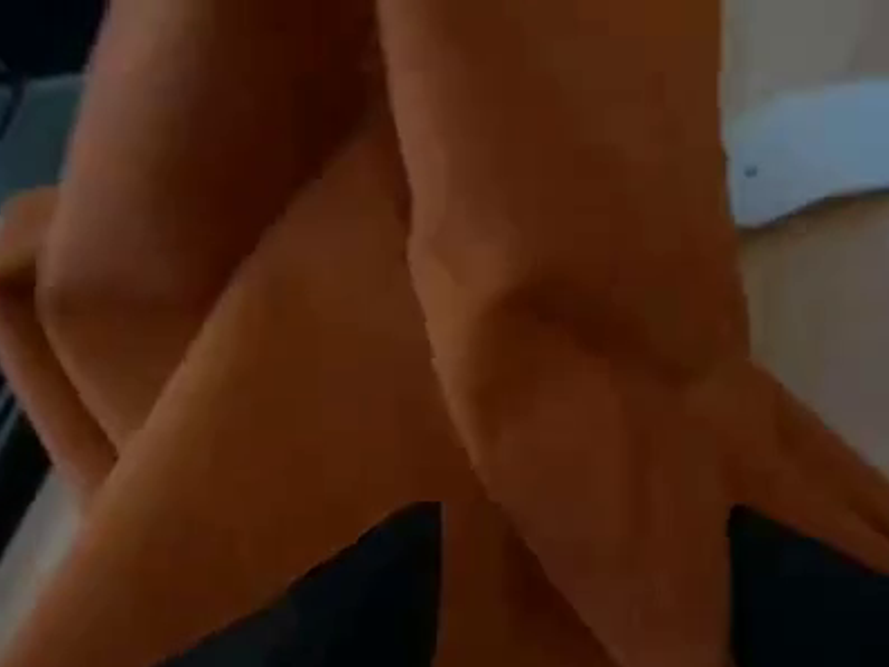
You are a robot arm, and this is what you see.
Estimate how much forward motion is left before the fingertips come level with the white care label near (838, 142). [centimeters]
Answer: 10.0
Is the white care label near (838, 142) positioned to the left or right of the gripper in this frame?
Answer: right
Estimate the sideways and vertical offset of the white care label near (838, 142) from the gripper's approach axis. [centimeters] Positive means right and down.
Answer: 7.4, -5.7
